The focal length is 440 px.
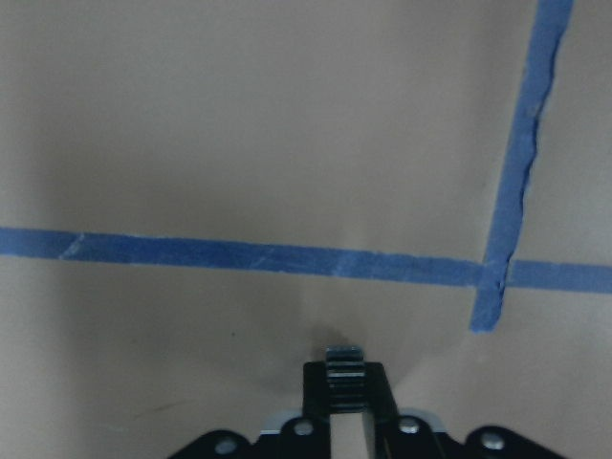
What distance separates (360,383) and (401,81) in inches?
3.66

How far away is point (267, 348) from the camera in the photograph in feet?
0.517

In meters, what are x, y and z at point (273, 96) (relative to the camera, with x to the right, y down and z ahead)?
(-0.010, -0.040, 0.131)

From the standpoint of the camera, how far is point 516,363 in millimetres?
159

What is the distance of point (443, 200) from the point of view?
0.140m

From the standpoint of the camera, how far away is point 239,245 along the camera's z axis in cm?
14.6

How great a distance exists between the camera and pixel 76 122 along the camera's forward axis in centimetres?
13.4

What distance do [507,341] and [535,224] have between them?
1.71 inches

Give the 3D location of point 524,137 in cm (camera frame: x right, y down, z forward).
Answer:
(6.5, -2.9, 13.4)

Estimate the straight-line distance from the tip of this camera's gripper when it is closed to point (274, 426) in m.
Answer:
0.029

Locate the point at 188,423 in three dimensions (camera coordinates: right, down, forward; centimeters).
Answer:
(-4.5, 7.3, 16.8)

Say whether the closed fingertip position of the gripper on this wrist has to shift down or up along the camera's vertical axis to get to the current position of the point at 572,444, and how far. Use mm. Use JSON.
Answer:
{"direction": "down", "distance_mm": 25}

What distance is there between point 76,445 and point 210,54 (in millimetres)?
154

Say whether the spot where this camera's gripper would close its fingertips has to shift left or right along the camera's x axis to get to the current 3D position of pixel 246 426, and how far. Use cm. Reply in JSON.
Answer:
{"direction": "left", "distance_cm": 3.6}

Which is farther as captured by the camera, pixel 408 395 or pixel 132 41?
pixel 408 395

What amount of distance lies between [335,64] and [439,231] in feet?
0.202

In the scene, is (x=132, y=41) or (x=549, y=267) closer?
(x=132, y=41)

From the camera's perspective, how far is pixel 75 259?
0.484 feet

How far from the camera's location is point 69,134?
0.443 ft

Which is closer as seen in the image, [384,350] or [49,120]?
[49,120]

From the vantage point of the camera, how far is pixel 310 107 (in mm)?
132

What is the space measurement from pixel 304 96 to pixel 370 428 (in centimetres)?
9.5

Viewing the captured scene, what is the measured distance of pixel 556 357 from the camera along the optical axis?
0.519 ft

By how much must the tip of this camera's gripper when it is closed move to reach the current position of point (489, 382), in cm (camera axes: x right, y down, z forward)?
(5.3, -0.2, 0.1)

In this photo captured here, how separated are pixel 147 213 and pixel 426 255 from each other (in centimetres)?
9.2
